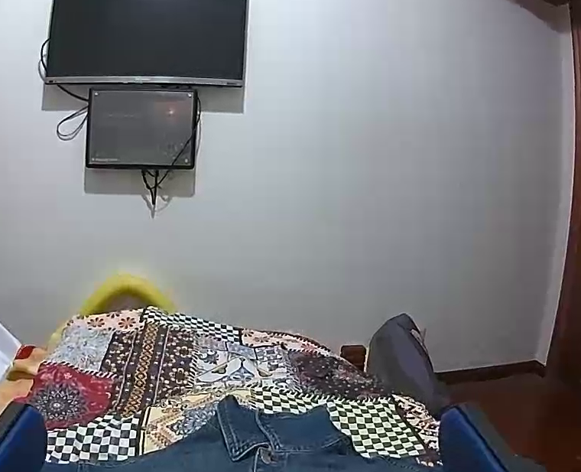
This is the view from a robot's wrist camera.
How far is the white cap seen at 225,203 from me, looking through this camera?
not in frame
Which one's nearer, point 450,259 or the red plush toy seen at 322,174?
not in this picture
Locate a television and estimate the distance from the camera (m).
148,30, 1.58 m
patterned bedspread visible? Reply YES or NO.
YES
